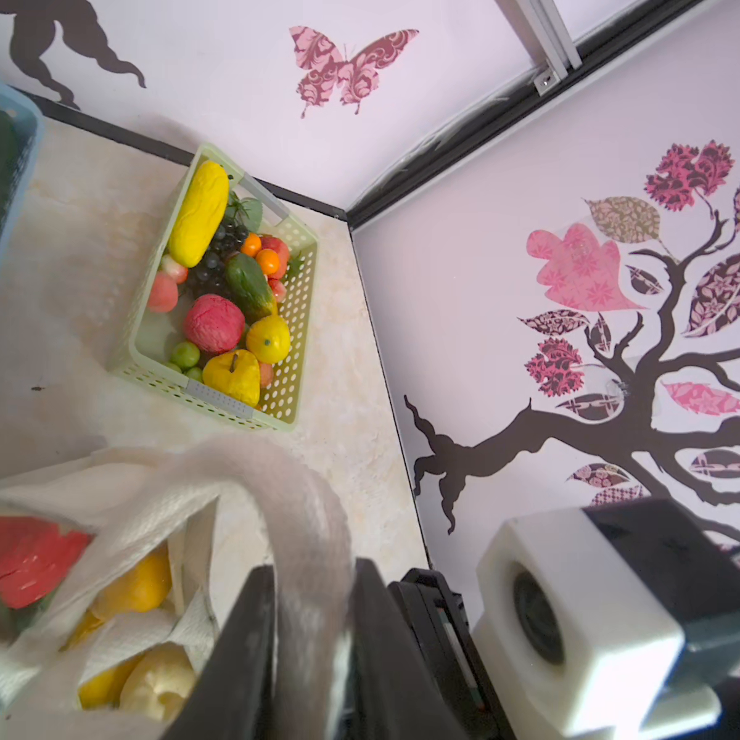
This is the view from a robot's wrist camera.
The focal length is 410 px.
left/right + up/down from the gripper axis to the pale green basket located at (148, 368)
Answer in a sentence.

Go 143 millimetres left and 95 millimetres down.

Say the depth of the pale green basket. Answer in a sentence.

That's 379 millimetres.

